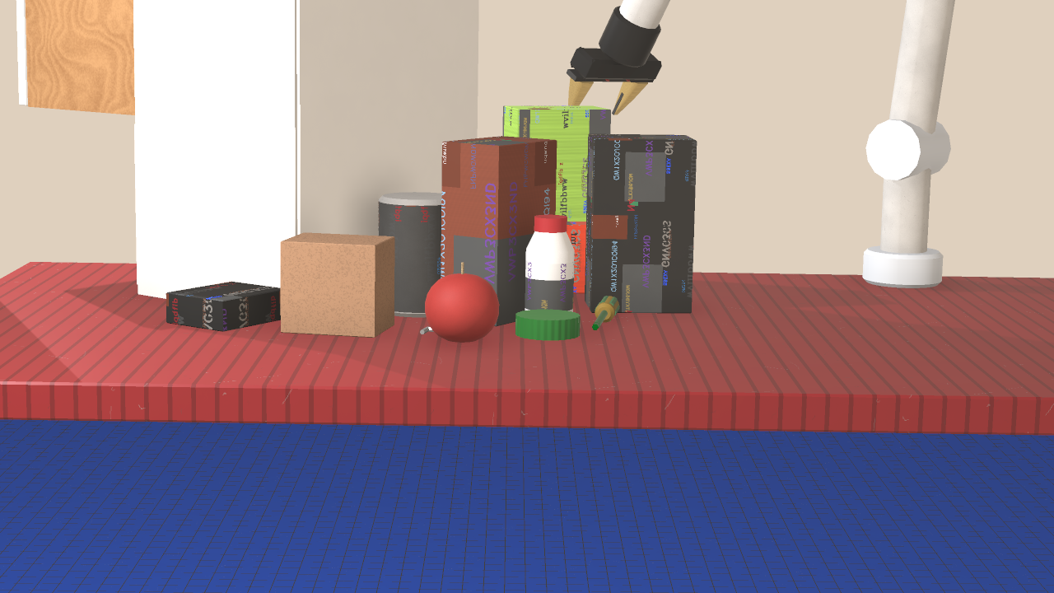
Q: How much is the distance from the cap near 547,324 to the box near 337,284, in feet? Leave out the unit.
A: 0.6
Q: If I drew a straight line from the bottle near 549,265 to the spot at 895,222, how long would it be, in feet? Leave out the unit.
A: 1.5
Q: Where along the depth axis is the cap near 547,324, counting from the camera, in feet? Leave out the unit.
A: 5.4
